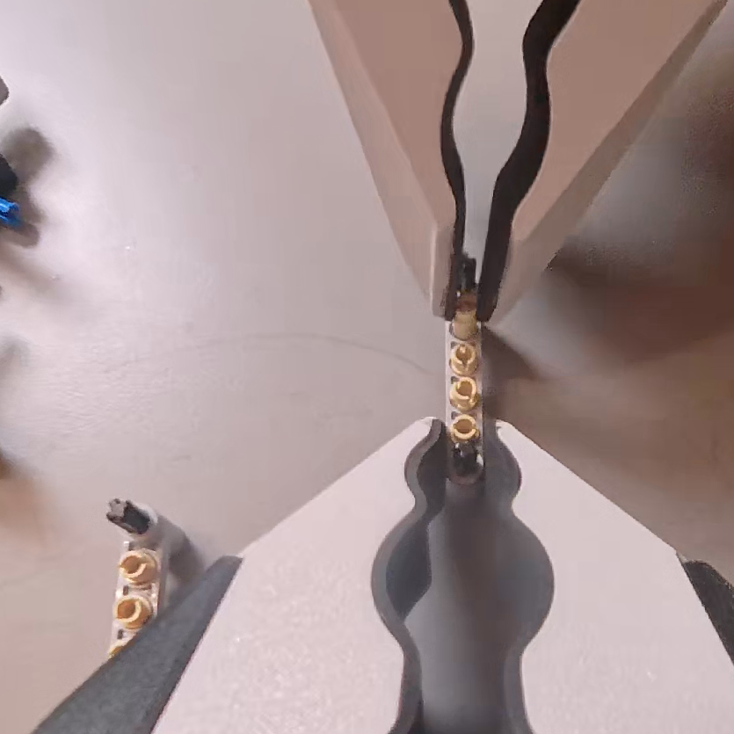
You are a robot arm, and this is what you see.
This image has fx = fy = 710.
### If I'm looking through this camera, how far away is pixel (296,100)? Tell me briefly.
From the lens, pixel (296,100) is about 20.0 cm away.

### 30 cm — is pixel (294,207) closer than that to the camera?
yes

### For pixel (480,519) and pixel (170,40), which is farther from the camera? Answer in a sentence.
Between pixel (480,519) and pixel (170,40), the one lying at greater depth is pixel (170,40).

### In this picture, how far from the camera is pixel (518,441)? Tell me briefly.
The z-distance from the camera to pixel (518,441) is 11.9 cm.

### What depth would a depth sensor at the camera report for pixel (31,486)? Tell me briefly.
The photo places pixel (31,486) at a depth of 15.7 cm.

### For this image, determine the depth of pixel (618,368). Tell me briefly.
Pixel (618,368) has a depth from the camera of 16.0 cm.

